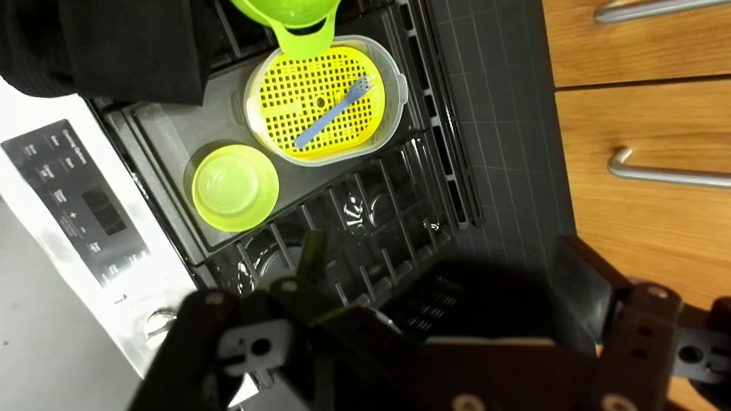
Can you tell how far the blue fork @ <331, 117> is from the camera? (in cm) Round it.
About 66 centimeters
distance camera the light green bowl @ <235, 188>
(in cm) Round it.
About 61 centimeters
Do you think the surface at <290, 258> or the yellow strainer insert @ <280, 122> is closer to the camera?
The yellow strainer insert @ <280, 122>
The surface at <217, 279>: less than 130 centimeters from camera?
Yes
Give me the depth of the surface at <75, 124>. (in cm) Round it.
About 51 centimeters
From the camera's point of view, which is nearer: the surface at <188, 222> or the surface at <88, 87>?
The surface at <88, 87>
